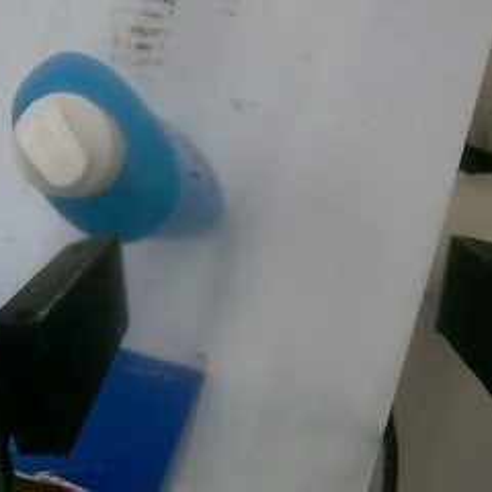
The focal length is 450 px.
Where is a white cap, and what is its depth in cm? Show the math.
Pixel: (66, 132)
Edges: (15, 144), (121, 144)
Size in pixels = 121 − 15 = 106 px
Actual size ≈ 3.1 cm
Distance = focal length × actual size / size in pixels = 450 × 3.1 / 106 = 13.2 cm
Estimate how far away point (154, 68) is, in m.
0.322
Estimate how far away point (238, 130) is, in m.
0.322
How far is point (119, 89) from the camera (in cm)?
16.3
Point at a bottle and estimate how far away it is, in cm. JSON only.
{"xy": [115, 169], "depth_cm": 14.2}
